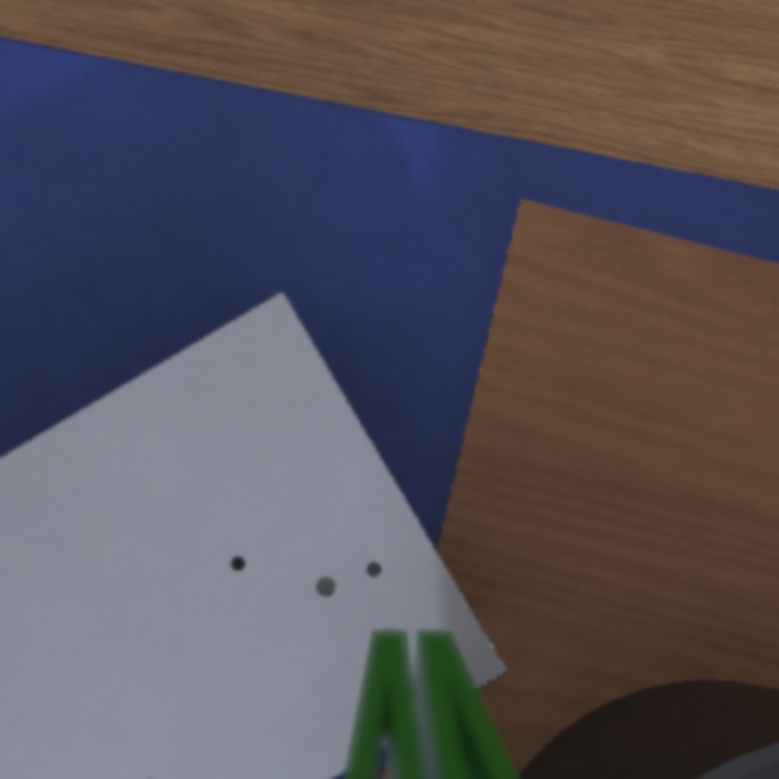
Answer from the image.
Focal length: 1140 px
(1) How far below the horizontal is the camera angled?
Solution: 84 degrees.
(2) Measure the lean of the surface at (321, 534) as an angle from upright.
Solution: 90 degrees.
